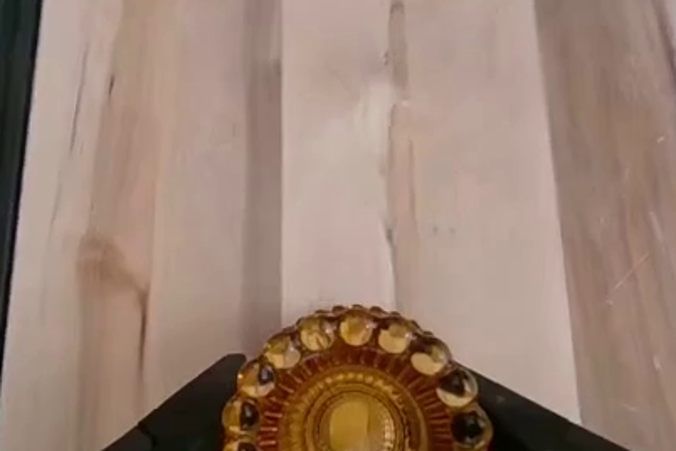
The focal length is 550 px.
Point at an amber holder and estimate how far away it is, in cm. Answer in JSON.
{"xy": [357, 423], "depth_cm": 8.0}
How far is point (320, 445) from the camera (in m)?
0.079
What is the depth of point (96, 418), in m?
0.180
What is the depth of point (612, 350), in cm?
16.4
